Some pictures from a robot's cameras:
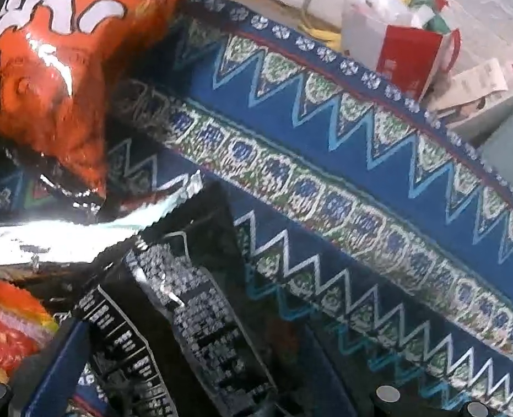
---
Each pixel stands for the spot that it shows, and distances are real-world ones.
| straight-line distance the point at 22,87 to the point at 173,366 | 11.7 cm |
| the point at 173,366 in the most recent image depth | 9.9 cm |
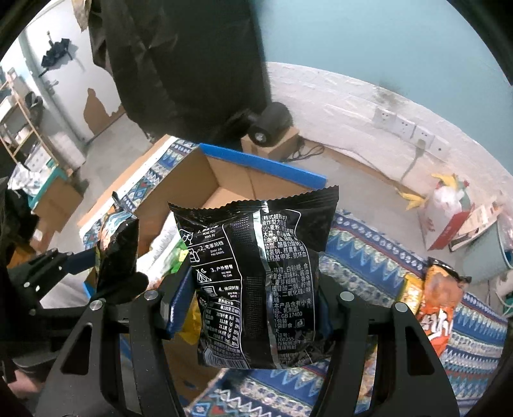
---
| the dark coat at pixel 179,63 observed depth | 47.9 cm |
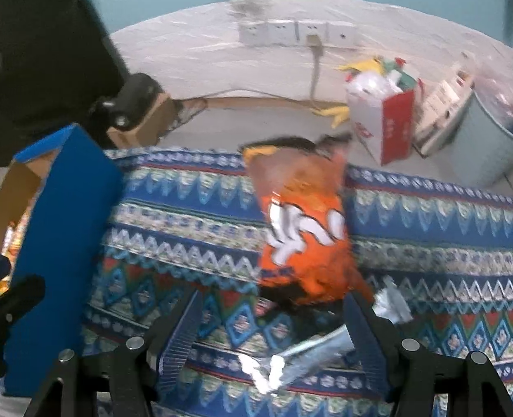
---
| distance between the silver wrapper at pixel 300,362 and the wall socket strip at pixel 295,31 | 77.2 cm |
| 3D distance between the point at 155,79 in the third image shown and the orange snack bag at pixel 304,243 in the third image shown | 98.6 cm |
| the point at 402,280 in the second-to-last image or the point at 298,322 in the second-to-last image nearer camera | the point at 298,322 in the second-to-last image |
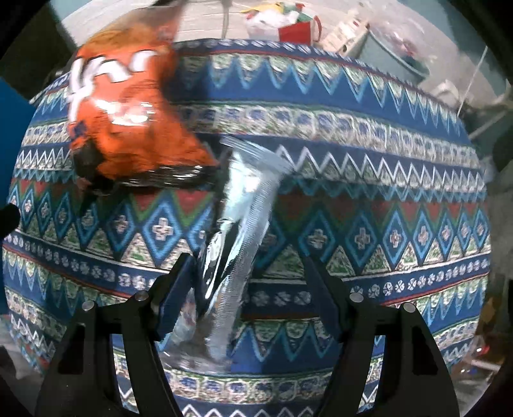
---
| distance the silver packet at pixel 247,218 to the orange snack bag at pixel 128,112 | 8.1 cm |
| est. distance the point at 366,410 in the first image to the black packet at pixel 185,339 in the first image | 6.0 cm |
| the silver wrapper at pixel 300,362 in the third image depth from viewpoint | 17.8 cm |
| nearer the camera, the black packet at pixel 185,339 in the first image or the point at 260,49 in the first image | the black packet at pixel 185,339 in the first image |
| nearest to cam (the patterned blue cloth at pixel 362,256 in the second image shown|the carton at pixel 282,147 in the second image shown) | the patterned blue cloth |
